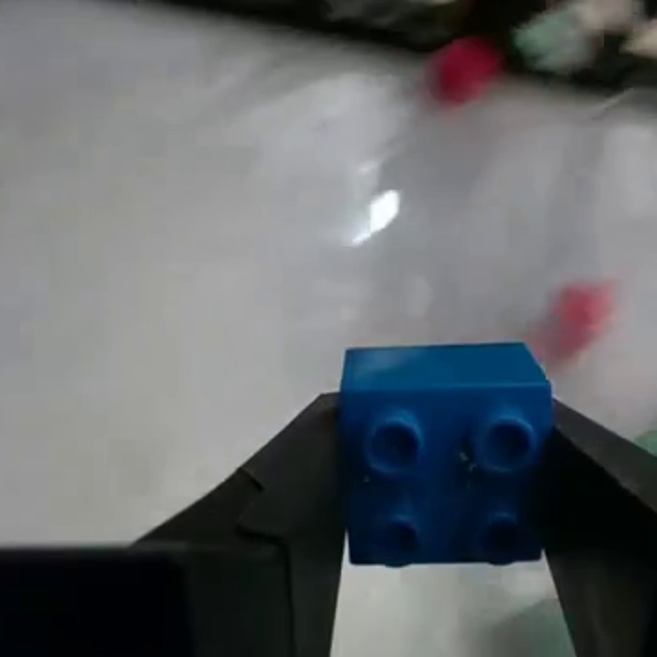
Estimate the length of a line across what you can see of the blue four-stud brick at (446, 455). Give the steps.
Actual span ≈ 3.5 cm
Endpoints: (445, 346), (448, 563)
Span in the image = √((448 - 445)² + (563 - 346)²) = 217 px
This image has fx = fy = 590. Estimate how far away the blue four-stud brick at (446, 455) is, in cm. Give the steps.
Depth = focal length × actual span / span in the image = 590 × 3.5 / 217 = 9.5 cm
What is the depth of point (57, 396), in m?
0.241
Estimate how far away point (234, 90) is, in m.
0.383
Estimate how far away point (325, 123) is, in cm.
38.3
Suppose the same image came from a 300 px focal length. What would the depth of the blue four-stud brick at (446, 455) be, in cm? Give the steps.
Depth = focal length × actual span / span in the image = 300 × 3.5 / 217 = 4.8 cm
